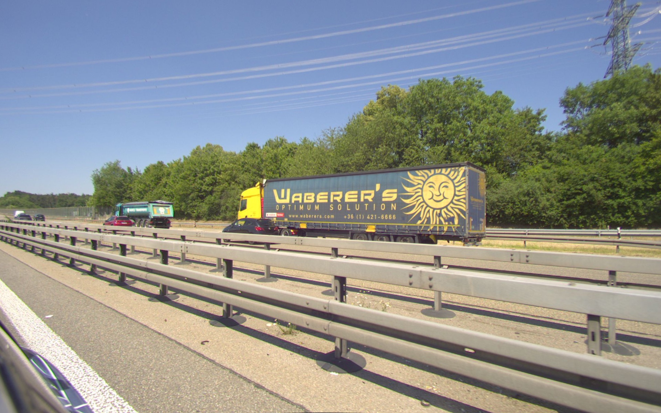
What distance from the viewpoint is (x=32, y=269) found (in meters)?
9.81

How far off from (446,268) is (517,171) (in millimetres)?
7167

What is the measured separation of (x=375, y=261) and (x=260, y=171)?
45765mm

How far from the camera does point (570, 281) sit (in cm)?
863

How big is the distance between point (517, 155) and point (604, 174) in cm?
960

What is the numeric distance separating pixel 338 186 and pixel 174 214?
81.2 ft

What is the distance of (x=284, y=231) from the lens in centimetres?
1709

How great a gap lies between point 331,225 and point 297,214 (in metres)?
2.68

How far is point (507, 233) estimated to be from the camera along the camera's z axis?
13502 millimetres

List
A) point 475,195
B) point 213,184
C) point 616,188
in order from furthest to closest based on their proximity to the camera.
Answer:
point 213,184, point 616,188, point 475,195

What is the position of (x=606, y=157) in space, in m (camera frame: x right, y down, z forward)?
(25.21, -4.14, 30.84)

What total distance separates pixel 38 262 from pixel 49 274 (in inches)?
123

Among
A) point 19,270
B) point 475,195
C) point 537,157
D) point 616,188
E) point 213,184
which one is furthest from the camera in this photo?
point 213,184

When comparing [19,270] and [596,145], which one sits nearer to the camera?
[19,270]

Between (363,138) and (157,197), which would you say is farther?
(157,197)

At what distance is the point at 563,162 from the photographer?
33190 mm

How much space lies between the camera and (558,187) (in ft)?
105

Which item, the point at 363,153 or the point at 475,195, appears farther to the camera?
the point at 363,153

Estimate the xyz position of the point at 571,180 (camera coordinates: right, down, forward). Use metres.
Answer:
(22.23, -2.21, 31.06)

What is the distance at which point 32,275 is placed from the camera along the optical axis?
8722 millimetres

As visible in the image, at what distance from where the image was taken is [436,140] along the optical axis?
4072 centimetres

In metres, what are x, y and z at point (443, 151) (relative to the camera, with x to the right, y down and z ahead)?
(13.76, -6.13, 39.94)

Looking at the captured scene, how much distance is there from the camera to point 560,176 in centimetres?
3358
